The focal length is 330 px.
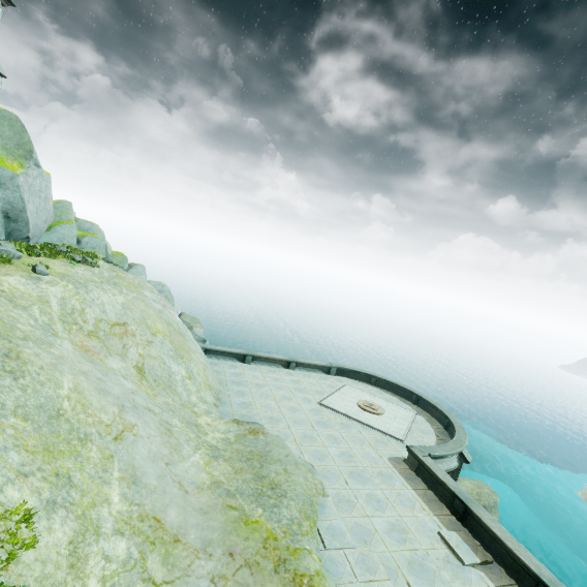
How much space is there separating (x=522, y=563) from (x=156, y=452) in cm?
1292

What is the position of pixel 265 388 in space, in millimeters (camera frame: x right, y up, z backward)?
(-1880, -6420, -22046)

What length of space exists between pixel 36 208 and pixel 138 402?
1393 cm

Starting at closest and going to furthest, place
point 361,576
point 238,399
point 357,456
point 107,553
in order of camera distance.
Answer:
point 107,553
point 361,576
point 357,456
point 238,399

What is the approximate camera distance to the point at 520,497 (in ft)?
123

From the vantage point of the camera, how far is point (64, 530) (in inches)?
286

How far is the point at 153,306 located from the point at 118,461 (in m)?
11.5

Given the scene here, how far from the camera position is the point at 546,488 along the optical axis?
40.5 metres

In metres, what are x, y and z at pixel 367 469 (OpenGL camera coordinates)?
(3.54, -8.43, -15.40)

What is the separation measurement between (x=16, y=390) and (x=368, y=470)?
14.0m

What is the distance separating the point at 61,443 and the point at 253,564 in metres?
6.04

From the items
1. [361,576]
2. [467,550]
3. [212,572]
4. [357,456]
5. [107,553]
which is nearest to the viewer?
[107,553]

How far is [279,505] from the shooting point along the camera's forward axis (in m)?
11.1

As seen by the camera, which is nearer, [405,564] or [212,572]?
[212,572]

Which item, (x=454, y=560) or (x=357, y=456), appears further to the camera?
(x=357, y=456)

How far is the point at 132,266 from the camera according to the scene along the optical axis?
27.2 meters

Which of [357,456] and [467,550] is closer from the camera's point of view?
[467,550]

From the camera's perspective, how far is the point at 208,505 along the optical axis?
10.3 meters

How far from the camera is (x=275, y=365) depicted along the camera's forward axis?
26669mm

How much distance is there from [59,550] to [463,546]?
42.1ft

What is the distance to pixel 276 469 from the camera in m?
13.0

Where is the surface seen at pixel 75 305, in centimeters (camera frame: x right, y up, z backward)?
(-939, -56, -1446)

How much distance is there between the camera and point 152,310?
19.4 metres
